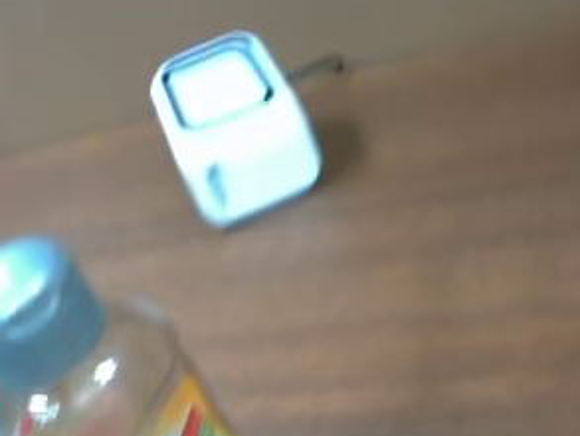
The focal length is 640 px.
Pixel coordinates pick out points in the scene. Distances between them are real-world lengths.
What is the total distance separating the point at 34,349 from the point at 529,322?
22.8 centimetres

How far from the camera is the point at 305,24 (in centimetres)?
58.4

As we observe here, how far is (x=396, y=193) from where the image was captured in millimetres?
417

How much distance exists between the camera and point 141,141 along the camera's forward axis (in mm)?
626

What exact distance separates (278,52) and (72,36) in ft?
0.671

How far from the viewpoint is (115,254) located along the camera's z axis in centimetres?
46.9

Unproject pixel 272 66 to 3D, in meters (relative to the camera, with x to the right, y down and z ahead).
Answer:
(-0.013, -0.109, 0.459)

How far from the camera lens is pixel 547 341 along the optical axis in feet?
0.939

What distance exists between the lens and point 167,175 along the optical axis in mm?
546

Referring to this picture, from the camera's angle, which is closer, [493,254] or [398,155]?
[493,254]

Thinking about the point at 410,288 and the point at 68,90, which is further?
the point at 68,90

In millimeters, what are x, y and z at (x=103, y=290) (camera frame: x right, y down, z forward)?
(-125, 49, 435)

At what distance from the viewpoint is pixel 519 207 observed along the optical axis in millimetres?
366

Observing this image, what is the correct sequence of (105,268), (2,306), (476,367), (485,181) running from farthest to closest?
(105,268), (485,181), (476,367), (2,306)

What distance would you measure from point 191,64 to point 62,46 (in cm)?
21.9

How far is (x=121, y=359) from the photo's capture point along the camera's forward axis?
0.163m

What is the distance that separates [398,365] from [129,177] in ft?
1.136

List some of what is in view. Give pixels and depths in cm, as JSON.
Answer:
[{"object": "scanner", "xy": [236, 129], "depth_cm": 43.2}, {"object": "bottle", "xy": [123, 423], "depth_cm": 16.2}]
